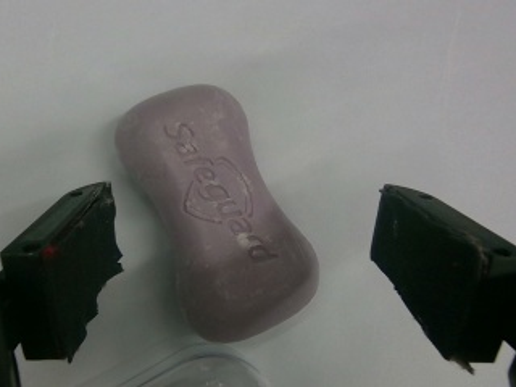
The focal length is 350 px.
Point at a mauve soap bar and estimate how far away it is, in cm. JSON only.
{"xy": [247, 262], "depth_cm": 11.4}
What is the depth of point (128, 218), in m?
0.145
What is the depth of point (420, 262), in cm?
8.1
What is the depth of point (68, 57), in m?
0.162
